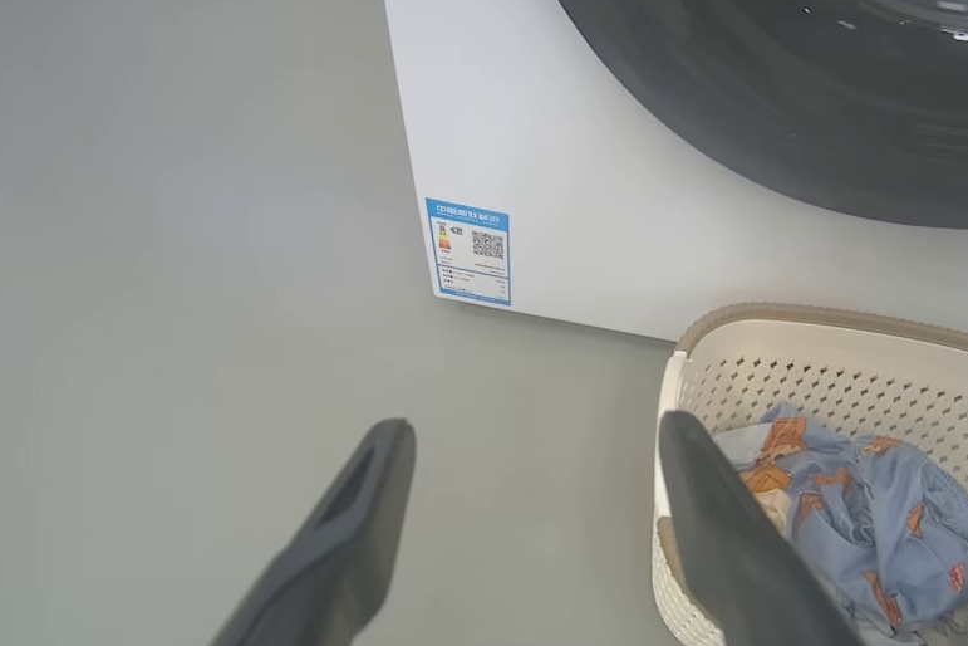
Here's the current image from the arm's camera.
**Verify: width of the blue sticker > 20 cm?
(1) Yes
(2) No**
2

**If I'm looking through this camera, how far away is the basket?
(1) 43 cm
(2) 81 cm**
1

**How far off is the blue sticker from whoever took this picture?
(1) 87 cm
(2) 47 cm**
2

